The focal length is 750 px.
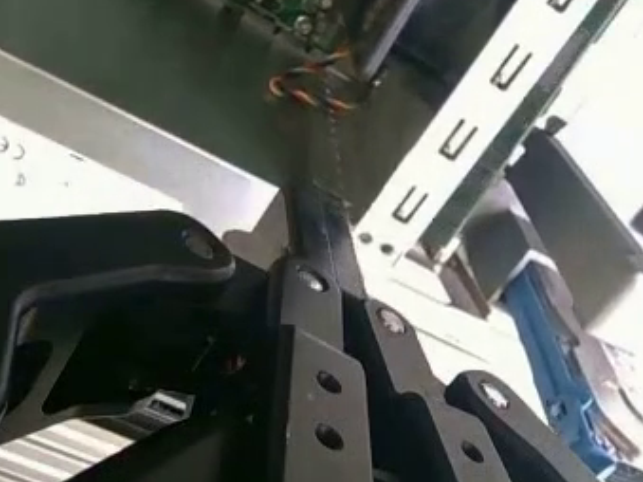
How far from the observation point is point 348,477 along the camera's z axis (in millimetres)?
77

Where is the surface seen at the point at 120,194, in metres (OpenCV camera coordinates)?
(-0.059, -0.014, 0.218)

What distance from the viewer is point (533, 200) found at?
1.157 feet

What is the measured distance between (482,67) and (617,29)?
0.12 meters

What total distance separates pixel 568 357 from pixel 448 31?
177 millimetres

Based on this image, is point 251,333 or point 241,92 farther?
point 241,92

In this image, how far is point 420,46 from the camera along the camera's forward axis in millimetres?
203

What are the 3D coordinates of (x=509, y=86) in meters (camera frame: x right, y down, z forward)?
(0.047, -0.039, 0.190)

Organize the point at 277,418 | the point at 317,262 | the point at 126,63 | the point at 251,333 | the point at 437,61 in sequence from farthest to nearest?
the point at 126,63, the point at 437,61, the point at 317,262, the point at 251,333, the point at 277,418

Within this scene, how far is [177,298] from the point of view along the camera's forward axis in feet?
0.34

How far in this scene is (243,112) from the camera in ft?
0.83

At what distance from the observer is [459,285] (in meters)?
0.31

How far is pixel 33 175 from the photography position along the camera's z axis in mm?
214

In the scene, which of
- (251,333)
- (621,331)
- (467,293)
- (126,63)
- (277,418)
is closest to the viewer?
(277,418)

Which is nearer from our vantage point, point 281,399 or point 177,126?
point 281,399

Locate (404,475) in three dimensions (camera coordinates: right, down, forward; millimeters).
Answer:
(10, 29, 92)

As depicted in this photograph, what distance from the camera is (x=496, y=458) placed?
0.308 feet

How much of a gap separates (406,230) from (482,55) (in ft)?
0.17

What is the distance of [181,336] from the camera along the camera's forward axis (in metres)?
0.11

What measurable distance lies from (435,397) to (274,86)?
198mm

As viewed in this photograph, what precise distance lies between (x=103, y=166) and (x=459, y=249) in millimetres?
241

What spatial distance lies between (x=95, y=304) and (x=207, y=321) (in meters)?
0.02

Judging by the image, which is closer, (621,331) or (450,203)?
(621,331)
